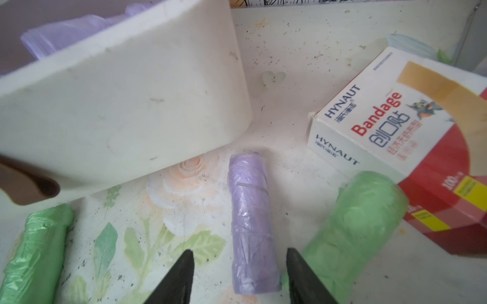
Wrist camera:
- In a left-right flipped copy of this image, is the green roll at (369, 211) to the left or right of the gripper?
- Left
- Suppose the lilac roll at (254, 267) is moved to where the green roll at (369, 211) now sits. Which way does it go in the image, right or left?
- Right
